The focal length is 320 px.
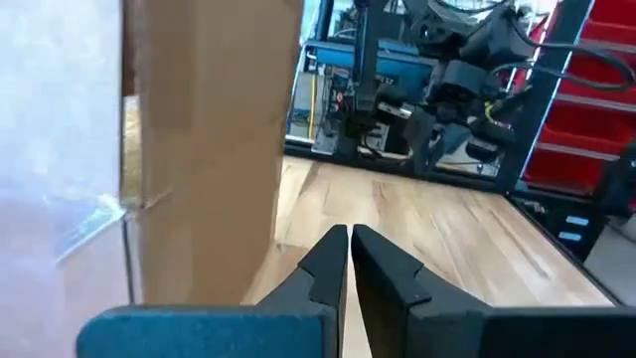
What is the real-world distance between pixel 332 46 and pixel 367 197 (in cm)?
75.6

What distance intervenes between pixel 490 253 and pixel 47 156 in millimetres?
498

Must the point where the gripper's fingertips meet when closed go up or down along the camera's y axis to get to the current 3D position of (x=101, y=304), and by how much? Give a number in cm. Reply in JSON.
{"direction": "down", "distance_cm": 3.6}

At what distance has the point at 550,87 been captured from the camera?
70.6 cm

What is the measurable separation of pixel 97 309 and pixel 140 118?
9.3cm

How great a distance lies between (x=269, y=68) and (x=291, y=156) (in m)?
0.464

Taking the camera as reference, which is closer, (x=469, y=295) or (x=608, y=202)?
(x=469, y=295)

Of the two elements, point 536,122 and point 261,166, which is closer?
point 261,166

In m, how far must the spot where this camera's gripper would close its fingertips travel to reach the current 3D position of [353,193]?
0.462

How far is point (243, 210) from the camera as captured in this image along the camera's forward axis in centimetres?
24.9

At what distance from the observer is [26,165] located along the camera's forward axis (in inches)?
4.74

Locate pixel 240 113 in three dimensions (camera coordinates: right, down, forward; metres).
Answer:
(-0.048, -0.041, 0.195)

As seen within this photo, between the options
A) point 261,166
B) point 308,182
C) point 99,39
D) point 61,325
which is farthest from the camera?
point 308,182

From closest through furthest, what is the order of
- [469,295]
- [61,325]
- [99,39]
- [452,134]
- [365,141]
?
[469,295] → [99,39] → [61,325] → [452,134] → [365,141]

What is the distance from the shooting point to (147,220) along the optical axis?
0.130 metres

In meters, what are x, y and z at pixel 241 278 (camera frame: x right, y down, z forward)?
(-0.071, 0.087, 0.288)

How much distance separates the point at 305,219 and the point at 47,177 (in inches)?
13.75

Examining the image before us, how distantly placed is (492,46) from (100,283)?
0.458 m

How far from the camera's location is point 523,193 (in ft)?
2.613

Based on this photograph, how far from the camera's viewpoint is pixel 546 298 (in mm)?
380

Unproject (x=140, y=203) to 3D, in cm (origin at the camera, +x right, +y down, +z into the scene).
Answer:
(-7.0, 0.8, 12.5)

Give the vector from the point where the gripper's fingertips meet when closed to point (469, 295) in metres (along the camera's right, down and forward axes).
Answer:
(0.018, 0.002, -0.049)

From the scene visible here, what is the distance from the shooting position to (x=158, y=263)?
14.6cm

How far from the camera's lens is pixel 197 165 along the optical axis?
0.158 metres

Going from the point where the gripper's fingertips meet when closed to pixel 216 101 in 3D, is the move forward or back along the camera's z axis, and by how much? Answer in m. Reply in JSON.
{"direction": "forward", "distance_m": 0.052}

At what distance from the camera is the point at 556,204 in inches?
31.34

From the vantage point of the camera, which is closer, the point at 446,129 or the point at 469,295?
the point at 469,295
